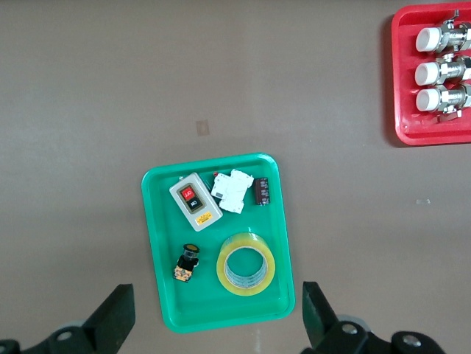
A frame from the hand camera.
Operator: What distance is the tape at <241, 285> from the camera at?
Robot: roughly 21.4in
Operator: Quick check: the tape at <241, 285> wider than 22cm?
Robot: no
